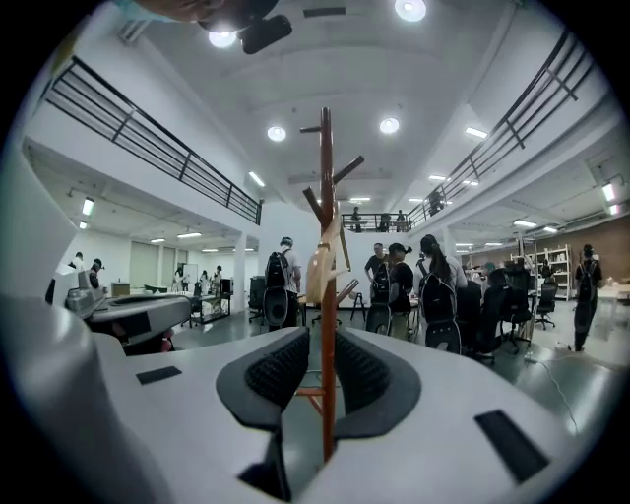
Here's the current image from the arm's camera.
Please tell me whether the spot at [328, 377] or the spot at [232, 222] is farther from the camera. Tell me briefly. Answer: The spot at [232, 222], I'd say.
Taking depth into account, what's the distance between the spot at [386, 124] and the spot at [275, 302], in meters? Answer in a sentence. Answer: I'd say 5.16 m.
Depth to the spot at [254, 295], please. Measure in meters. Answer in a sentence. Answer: That's 3.95 m.
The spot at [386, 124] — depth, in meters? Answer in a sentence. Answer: The depth is 3.21 m.
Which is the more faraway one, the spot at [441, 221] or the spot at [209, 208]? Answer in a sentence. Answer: The spot at [441, 221] is the farther one.
